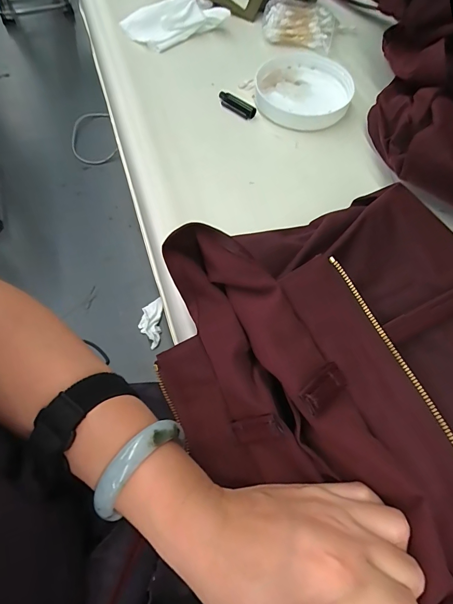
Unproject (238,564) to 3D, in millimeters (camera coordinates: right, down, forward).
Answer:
(6, 125, 167)

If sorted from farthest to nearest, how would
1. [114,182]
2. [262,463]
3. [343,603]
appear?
[114,182] → [262,463] → [343,603]

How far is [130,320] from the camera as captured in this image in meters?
1.126

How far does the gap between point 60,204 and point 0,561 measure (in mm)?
1396

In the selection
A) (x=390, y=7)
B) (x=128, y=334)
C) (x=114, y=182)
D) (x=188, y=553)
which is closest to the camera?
(x=188, y=553)

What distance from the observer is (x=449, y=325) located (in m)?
0.241

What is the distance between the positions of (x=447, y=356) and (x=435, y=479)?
0.263ft

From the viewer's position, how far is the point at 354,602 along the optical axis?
0.155 m

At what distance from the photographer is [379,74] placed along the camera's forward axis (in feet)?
1.428

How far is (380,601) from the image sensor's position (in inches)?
6.22

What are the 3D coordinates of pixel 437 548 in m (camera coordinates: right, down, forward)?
(0.109, 0.127, 0.182)

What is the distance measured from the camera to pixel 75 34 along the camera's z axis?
1.720m

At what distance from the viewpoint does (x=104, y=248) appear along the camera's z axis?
1.224 m

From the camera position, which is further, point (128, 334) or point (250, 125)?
point (128, 334)

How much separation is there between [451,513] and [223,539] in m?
0.125

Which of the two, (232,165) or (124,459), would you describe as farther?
(232,165)

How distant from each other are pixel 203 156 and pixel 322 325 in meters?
0.265

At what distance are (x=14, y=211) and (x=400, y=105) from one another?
4.661 feet

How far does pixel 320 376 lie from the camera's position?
212mm

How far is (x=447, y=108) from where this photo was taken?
312 mm

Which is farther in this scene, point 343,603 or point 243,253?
point 243,253

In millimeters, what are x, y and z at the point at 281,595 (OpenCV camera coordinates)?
(25, 132, 159)

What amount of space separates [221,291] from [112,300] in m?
0.984
